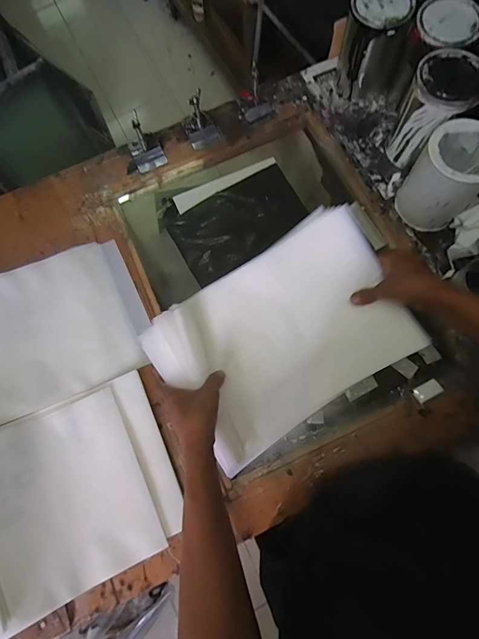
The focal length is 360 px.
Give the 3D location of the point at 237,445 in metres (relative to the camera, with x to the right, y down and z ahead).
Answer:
(-0.003, 0.184, 0.532)

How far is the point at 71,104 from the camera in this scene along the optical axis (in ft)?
4.23

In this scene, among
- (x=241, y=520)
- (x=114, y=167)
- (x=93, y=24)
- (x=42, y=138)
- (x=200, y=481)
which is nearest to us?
(x=200, y=481)

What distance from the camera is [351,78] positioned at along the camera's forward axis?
0.69 meters

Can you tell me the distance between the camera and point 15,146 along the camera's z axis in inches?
47.62

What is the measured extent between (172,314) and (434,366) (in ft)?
1.40

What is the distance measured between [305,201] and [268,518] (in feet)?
2.25

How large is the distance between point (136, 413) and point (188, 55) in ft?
5.93

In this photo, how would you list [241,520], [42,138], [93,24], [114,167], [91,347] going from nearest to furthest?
1. [241,520]
2. [91,347]
3. [114,167]
4. [42,138]
5. [93,24]

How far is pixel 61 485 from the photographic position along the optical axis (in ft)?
1.71

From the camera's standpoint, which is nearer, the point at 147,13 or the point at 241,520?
the point at 241,520

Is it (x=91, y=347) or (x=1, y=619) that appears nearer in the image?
(x=1, y=619)

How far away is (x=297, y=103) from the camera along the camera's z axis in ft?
2.40

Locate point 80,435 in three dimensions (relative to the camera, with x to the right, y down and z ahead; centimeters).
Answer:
(-24.4, 17.9, 55.7)

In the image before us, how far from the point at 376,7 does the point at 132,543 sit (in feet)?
3.00

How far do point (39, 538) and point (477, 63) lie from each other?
3.049ft

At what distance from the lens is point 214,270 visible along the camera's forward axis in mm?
664

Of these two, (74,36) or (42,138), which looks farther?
(74,36)

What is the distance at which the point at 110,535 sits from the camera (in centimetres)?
50.9

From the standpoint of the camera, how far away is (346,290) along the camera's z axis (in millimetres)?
571

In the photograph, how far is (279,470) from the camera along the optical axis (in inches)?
22.05

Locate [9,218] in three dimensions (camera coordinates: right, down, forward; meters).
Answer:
(-0.440, -0.194, 0.692)

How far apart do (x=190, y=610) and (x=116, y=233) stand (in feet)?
1.92
